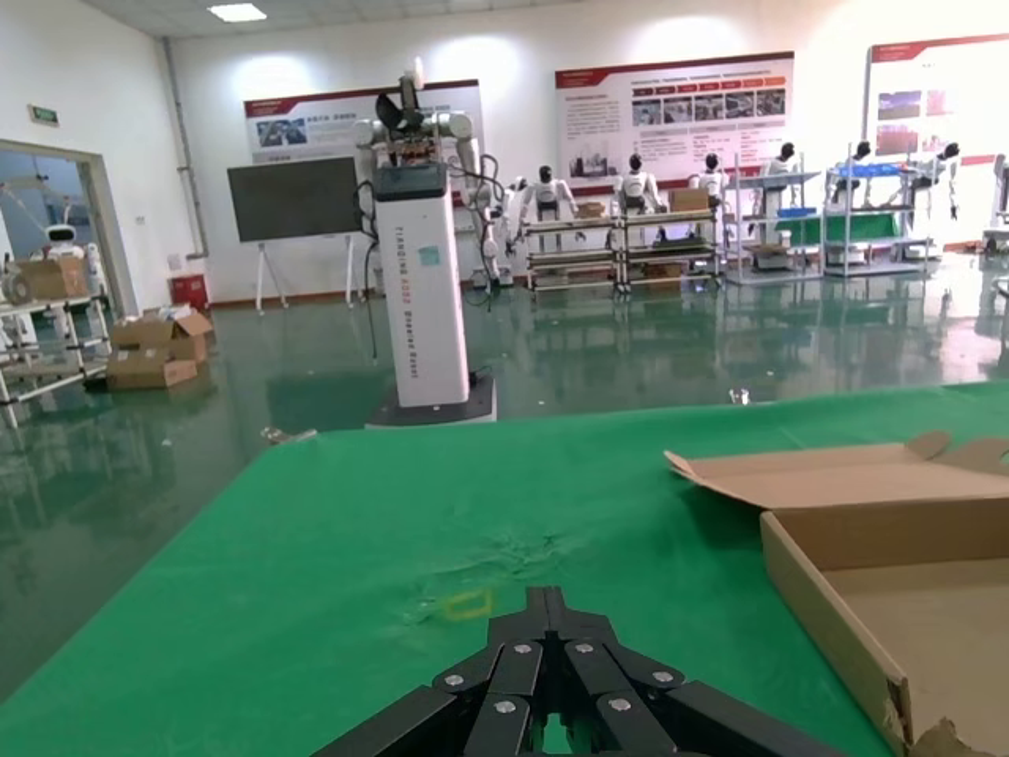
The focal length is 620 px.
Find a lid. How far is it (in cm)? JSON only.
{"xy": [916, 472], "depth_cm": 64.0}
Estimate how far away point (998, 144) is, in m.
6.189
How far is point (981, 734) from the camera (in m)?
0.345
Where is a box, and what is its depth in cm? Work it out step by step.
Position in the image: (60, 276)
Endpoints: (52, 260), (55, 299)
Span in the image = sqrt((55 - 52)^2 + (299 - 260)^2) = 39 px
True span: about 28.8 cm
Depth = focal length * true span / span in the image = 620 * 28.8 / 39 = 457.8 cm
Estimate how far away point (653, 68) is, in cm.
636.0
